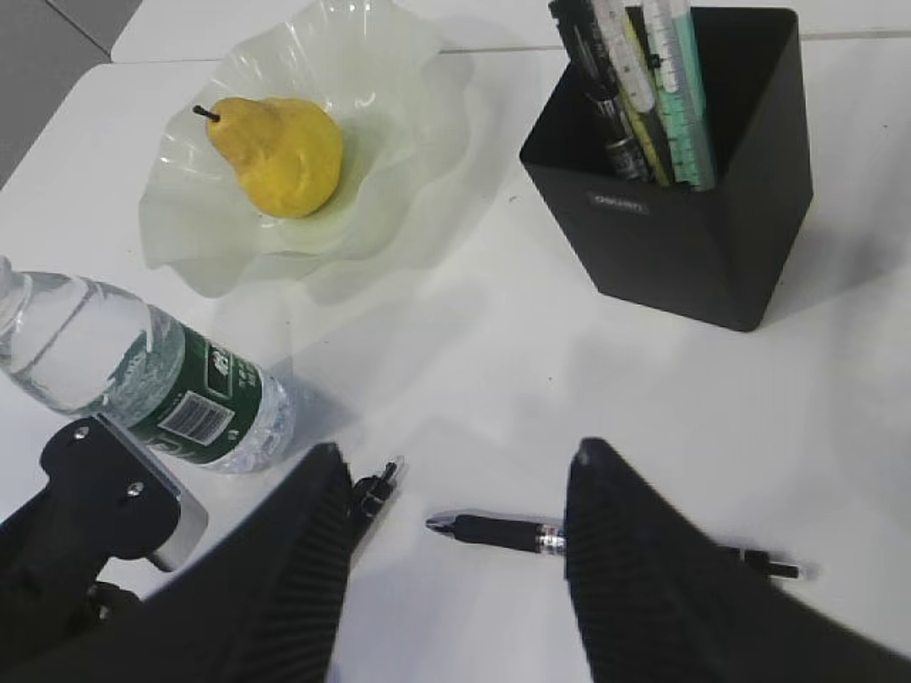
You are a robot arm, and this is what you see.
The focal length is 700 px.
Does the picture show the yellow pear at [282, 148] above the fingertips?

Yes

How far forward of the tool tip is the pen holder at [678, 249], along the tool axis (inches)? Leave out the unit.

5

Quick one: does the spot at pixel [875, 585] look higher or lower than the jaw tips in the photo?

Lower

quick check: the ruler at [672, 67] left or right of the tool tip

right

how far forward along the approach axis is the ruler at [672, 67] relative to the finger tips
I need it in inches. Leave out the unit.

6

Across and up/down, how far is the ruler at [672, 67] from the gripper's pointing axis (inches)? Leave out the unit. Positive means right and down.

[3, -2]

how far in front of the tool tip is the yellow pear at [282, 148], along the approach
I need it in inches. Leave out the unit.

13

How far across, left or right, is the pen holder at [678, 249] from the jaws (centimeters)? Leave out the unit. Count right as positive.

8

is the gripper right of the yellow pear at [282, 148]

Yes

